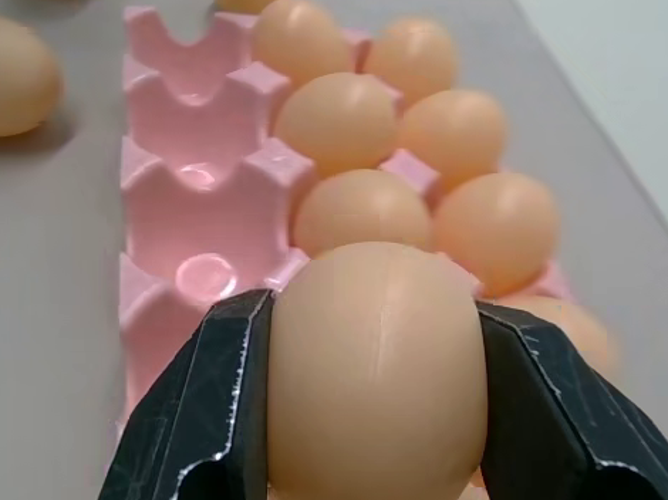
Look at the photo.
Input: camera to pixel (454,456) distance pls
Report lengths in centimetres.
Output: 8.0
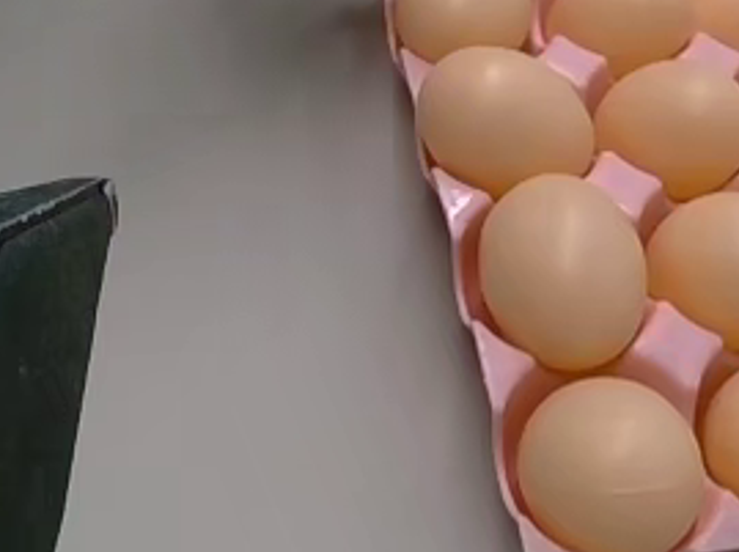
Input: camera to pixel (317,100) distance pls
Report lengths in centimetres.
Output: 33.2
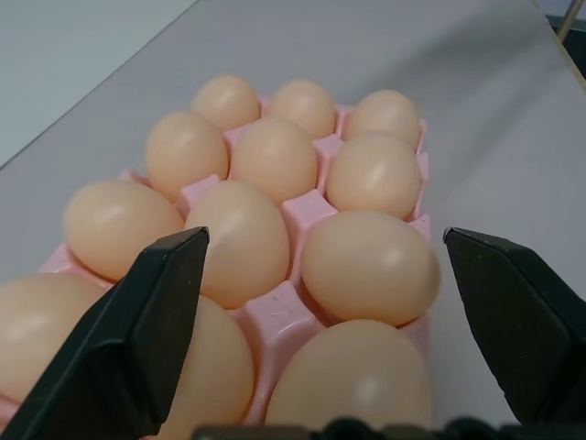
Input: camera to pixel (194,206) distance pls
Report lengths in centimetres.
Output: 12.6
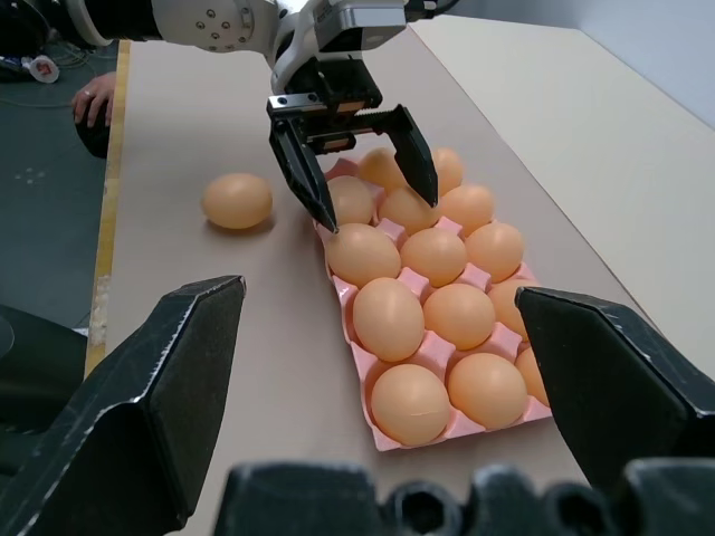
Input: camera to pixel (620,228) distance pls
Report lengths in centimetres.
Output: 41.3
